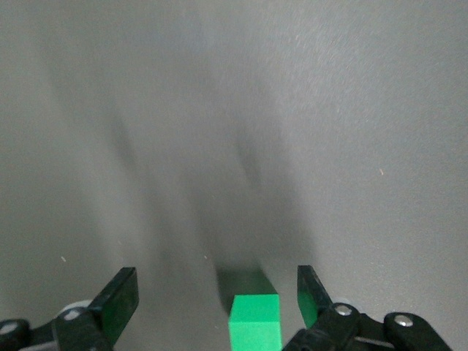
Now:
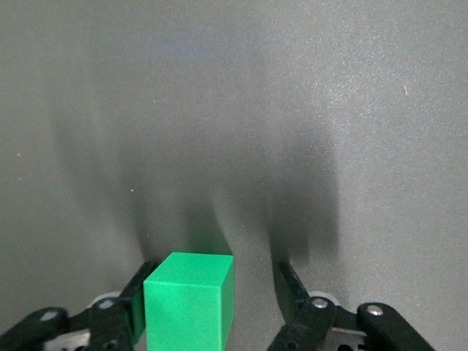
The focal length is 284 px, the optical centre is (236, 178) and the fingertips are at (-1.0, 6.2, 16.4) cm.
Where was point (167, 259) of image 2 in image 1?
[234, 301]
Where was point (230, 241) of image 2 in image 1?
[274, 281]
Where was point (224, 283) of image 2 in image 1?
[279, 318]
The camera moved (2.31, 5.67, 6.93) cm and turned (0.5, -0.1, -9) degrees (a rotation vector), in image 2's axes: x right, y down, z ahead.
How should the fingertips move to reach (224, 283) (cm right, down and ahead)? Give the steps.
Match in image 1: (279, 318)
Lens distortion: small
Without the rotation = (279, 318) rotated by (-0.5, 0.1, 9) degrees = (257, 326)
Disparity in y = 326 - 283 = 43 px
Pixels from centre = 326 - 178 = 148 px
Depth = (focal length * move down - pixels from centre * move ahead) / disparity = (284 * 5.67 - 148 * 6.93) / 43 = (1610.28 - 1025.64) / 43 = 584.64 / 43 = 13.6 cm
Right of the camera = (x - centre x) * depth / focal length = (224 - 236) * 13.6 / 284 = -0.6 cm
Down from the camera = (y - centre y) * depth / focal length = (283 - 178) * 13.6 / 284 = 5.0 cm
From the fingertips = (right, down, depth) - fingertips = (-0.6, 5.0, 13.6) - (-1.0, 6.2, 16.4) = (0.4, -1.2, -2.8) cm
Between the fingers? maybe
